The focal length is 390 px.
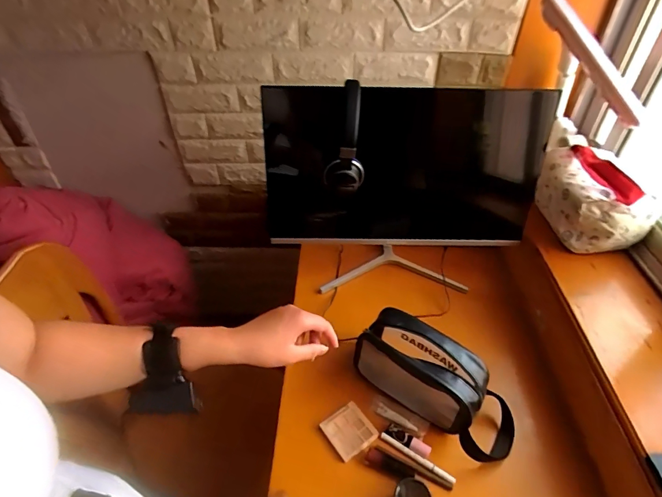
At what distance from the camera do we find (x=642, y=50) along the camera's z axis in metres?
0.811

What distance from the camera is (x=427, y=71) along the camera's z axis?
3.134ft

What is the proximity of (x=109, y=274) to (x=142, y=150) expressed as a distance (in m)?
0.376

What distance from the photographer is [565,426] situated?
0.663 m

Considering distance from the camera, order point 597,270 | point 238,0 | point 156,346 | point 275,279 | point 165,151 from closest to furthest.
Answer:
point 156,346 < point 597,270 < point 238,0 < point 165,151 < point 275,279

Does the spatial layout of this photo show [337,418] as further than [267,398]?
No

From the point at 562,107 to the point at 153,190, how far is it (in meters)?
1.145

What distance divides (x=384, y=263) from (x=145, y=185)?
76.1 centimetres

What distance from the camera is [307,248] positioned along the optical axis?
0.882 m

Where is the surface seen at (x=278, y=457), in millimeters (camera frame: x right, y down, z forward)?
(-83, 330, 623)

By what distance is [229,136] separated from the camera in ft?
3.528

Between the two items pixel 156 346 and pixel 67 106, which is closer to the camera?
pixel 156 346

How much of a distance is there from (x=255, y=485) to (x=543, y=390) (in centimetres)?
69.9

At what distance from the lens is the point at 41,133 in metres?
1.073

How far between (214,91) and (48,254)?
0.528 metres

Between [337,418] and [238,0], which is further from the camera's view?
[238,0]

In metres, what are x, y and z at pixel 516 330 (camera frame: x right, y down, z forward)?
(0.369, 0.163, 0.785)

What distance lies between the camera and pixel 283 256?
52.33 inches

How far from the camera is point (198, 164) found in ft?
3.719

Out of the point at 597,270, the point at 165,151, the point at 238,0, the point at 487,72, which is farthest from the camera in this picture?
the point at 165,151

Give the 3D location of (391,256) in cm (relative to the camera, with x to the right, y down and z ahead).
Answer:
(14.4, 1.9, 94.0)

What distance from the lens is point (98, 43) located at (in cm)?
93.1

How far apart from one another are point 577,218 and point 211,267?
107.4 cm
